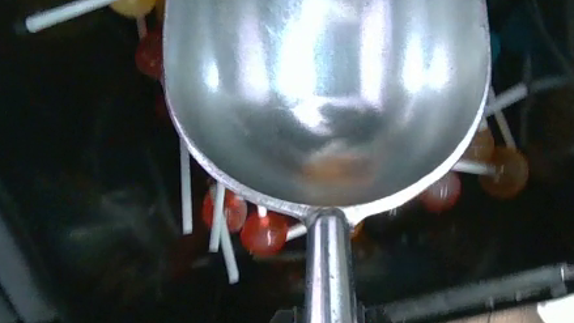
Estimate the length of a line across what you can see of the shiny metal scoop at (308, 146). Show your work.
Actual span ≈ 4.6 cm
Endpoints: (187, 146), (466, 146)
Apparent span = 466 − 187 = 279 px
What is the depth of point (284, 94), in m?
0.096
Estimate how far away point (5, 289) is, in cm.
9.3
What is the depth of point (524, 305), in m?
0.128
